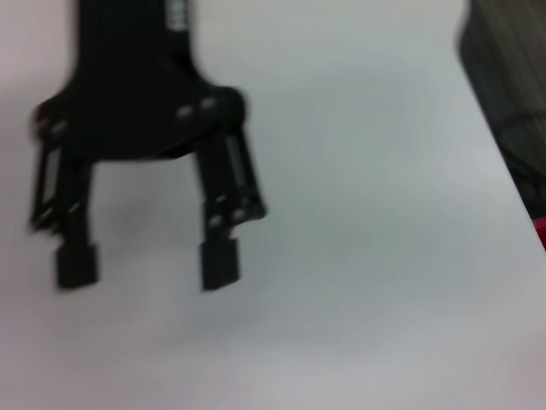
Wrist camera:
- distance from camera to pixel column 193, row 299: 0.319 metres
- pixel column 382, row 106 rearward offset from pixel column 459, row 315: 0.064 metres
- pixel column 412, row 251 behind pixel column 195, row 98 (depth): 0.113 metres
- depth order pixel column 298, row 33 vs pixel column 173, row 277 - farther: pixel column 298, row 33
